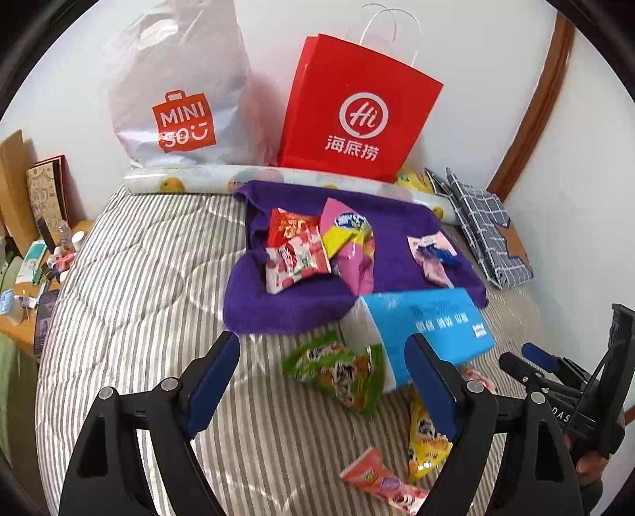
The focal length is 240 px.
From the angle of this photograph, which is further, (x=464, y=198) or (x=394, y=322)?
(x=464, y=198)

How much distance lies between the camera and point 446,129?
0.497m

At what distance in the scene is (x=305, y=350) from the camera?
0.199m

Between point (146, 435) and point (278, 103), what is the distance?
533 millimetres

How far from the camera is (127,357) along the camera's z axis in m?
0.158

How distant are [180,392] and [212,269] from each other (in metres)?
0.207

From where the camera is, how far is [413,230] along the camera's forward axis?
1.355 ft

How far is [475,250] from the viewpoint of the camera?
17.18 inches

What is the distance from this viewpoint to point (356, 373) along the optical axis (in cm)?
17.0

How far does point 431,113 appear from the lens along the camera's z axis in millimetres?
462

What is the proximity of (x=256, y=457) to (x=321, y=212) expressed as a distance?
0.326 m

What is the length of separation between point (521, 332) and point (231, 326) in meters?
0.479

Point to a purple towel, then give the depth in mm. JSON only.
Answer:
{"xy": [286, 310], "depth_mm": 208}

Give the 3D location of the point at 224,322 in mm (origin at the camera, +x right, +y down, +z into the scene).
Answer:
(-91, 48, 210)

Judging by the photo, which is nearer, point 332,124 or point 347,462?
point 347,462

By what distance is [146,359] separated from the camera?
0.538ft

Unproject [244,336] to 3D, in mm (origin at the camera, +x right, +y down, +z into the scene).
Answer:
(-73, 62, 214)

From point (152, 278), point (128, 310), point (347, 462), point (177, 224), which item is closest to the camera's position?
point (347, 462)
